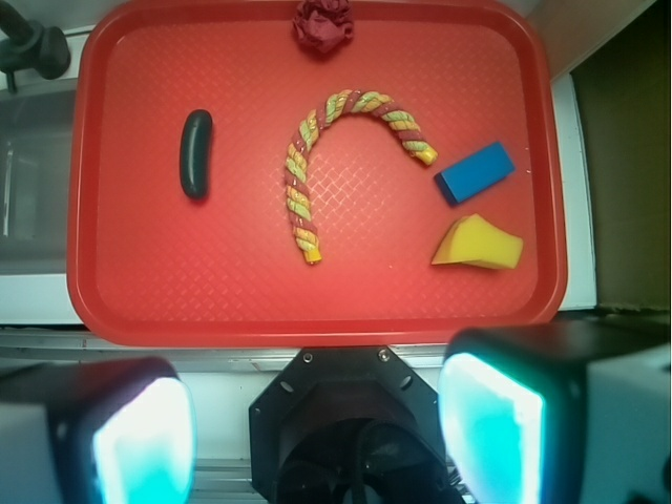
the blue rectangular block near <475, 173> distance from lens = 0.285 meters.
line length the crumpled red cloth near <322, 25> to the blue rectangular block near <475, 173> = 0.174 meters.
3D distance between the green sponge near <478, 245> and the red plastic tray near <106, 305> = 0.309 meters.
camera-to-red plastic tray near <106, 305> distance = 0.284 meters.
